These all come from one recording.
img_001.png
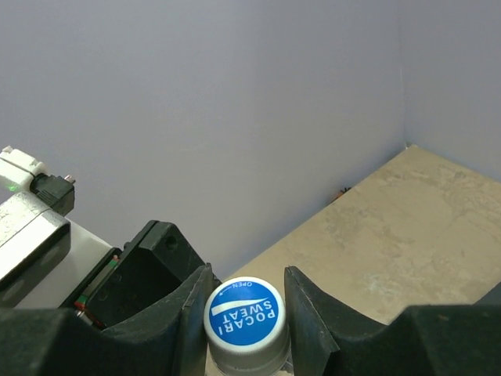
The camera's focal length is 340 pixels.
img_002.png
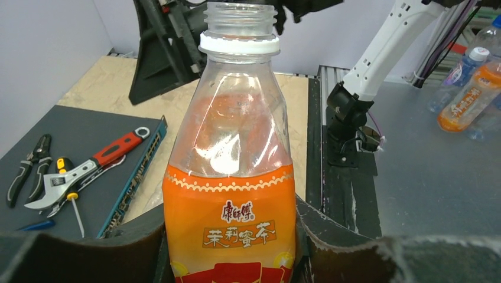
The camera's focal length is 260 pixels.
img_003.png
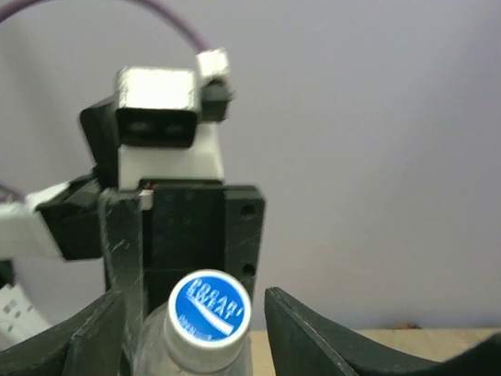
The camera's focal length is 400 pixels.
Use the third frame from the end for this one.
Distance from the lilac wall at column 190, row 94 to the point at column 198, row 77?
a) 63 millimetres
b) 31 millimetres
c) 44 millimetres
b
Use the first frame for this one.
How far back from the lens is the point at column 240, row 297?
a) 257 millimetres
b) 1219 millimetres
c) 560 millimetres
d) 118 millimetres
d
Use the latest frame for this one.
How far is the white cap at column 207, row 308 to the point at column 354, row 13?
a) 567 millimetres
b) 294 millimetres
a
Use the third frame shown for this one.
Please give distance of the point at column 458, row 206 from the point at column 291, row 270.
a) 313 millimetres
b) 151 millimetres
a
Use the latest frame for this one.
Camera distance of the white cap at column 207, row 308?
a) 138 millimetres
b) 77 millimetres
a
